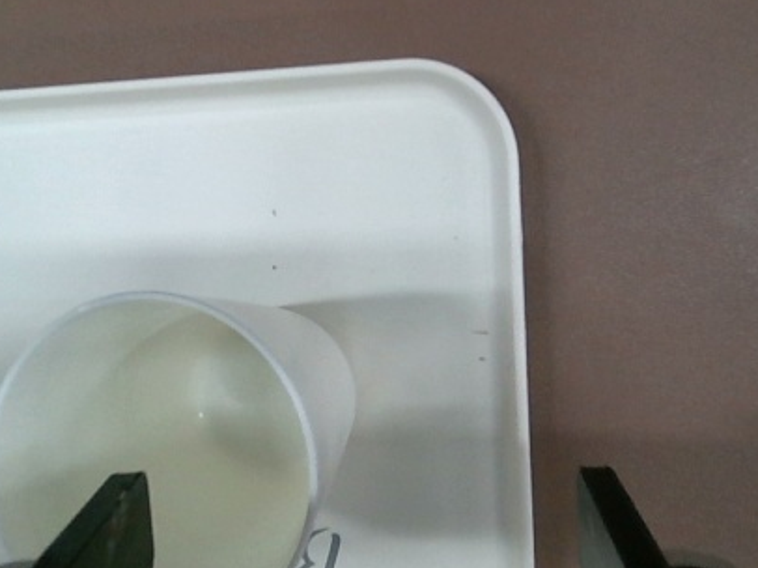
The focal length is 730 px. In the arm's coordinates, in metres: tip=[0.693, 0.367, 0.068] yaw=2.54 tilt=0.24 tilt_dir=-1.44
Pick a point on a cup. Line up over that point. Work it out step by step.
Cup: at (223, 398)
Spot straight below the gripper: (409, 421)
Offset right in the picture ≈ -0.061 m
Offset up in the picture ≈ 0.007 m
Picture right, in the arm's axes = (cos(yaw), sin(yaw)) = (cos(2.54), sin(2.54)) = (-0.824, 0.566)
Picture up, in the arm's axes = (-sin(yaw), cos(yaw)) = (-0.566, -0.824)
Move = offset right * picture right + offset up * picture up = -0.061 * (-0.824, 0.566) + 0.007 * (-0.566, -0.824) = (0.046, -0.040) m
Goal = tip + move = (0.693, 0.367) + (0.046, -0.040) = (0.739, 0.327) m
Distance to move = sqrt(0.046^2 + (-0.040)^2) = 0.061 m
Lined up before moving (within 0.02 m)? 0.061 >= 0.02, so no
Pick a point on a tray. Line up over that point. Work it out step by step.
Tray: at (342, 193)
Spot straight below the gripper: (409, 421)
Offset right in the picture ≈ -0.021 m
Offset up in the picture ≈ 0.073 m
Picture right, in the arm's axes = (cos(yaw), sin(yaw)) = (cos(2.54), sin(2.54)) = (-0.824, 0.566)
Picture up, in the arm's axes = (-sin(yaw), cos(yaw)) = (-0.566, -0.824)
Move = offset right * picture right + offset up * picture up = -0.021 * (-0.824, 0.566) + 0.073 * (-0.566, -0.824) = (-0.024, -0.072) m
Goal = tip + move = (0.693, 0.367) + (-0.024, -0.072) = (0.669, 0.295) m
Distance to move = sqrt((-0.024)^2 + (-0.072)^2) = 0.076 m
Lined up before moving (within 0.02 m)? 0.076 >= 0.02, so no
